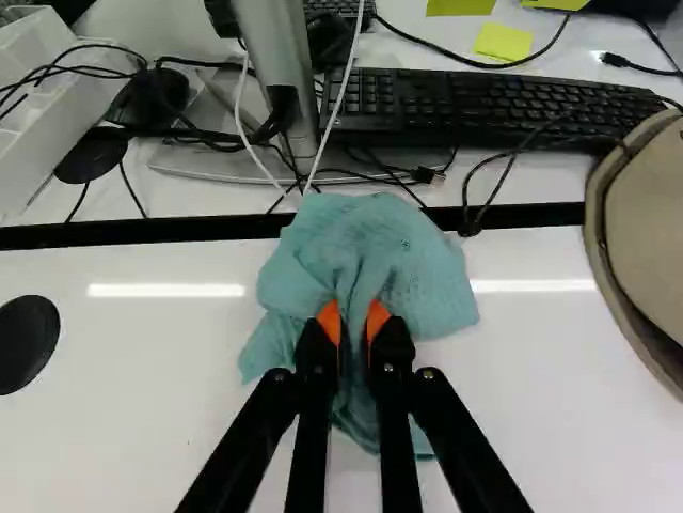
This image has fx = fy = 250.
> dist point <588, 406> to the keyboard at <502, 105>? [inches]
12.0
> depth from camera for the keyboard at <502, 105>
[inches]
11.0
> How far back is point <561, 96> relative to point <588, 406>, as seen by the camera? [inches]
3.7
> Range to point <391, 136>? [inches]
10.4
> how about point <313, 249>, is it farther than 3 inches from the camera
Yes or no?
yes
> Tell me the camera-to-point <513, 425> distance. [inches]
7.7
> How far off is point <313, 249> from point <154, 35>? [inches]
14.4
